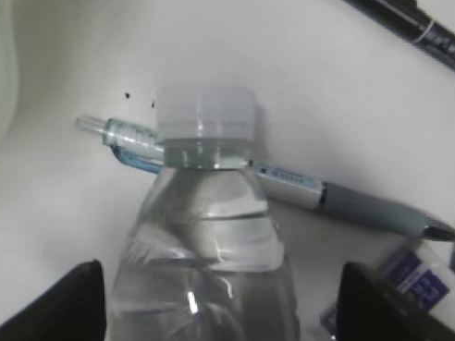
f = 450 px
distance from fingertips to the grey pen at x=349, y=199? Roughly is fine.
71 millimeters

